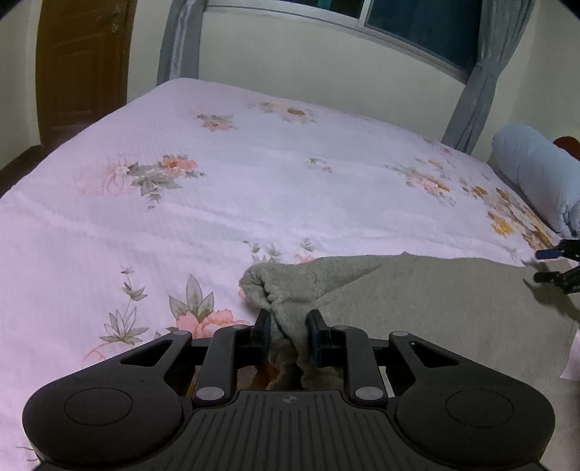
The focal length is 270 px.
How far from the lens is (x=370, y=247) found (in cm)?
31.7

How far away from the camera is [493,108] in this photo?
4.073 ft

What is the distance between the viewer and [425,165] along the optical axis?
63.7 centimetres

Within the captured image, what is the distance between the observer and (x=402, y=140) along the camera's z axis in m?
0.79

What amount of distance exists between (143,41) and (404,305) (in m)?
1.68

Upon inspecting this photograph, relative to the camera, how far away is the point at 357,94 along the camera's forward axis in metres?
1.31

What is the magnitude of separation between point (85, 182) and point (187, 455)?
380 mm

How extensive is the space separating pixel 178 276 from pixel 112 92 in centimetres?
161.3

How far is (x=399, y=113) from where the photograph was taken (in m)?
1.38

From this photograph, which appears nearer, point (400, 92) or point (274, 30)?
point (274, 30)

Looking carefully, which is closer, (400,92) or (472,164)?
(472,164)

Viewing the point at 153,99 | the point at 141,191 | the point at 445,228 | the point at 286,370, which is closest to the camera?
the point at 286,370

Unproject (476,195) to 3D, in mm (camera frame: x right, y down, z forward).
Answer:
(503, -150, 598)

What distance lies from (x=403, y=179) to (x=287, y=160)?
0.24 meters

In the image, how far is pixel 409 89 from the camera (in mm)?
1286

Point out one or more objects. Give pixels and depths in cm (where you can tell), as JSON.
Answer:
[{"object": "grey pants", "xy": [428, 300], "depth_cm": 24.0}, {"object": "blue pillow", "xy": [536, 174]}, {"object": "flowered bedsheet", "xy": [253, 180], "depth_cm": 37.6}]

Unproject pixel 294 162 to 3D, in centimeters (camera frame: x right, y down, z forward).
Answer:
(0.7, -15.2, 45.1)

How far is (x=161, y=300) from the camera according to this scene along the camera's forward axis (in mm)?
206
